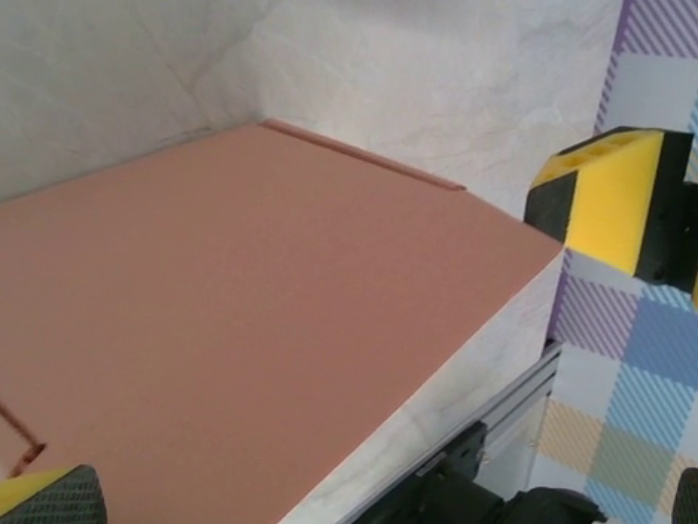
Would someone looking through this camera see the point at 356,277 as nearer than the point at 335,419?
No

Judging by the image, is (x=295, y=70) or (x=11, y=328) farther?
(x=295, y=70)

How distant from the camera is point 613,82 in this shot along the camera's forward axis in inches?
25.23

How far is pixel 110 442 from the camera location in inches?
4.53

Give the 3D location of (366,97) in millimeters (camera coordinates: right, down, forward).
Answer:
(10, -85, 306)

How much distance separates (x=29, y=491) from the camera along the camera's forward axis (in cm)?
8.0

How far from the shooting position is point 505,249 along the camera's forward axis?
174mm

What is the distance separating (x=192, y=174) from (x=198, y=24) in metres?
0.06

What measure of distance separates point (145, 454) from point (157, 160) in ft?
0.43

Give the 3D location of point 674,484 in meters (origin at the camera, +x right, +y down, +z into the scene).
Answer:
(0.400, 0.273, 0.682)

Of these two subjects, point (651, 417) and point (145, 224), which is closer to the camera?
point (145, 224)

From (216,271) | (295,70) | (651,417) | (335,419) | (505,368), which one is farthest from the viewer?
(651,417)

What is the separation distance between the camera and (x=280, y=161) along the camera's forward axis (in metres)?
0.22

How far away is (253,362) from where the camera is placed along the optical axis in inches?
5.25

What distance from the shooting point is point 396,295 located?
15.5cm

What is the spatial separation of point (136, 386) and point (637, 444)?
73.3 centimetres

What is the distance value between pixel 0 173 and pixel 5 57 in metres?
0.03

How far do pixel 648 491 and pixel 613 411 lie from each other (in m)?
0.11

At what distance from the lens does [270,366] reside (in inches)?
5.20

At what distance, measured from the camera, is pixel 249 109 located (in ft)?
0.82

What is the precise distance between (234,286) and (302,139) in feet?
0.32

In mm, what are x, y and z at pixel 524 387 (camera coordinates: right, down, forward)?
(204, 146, 665)

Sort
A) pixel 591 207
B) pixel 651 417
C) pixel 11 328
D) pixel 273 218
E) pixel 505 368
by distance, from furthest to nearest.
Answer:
pixel 651 417, pixel 505 368, pixel 591 207, pixel 273 218, pixel 11 328
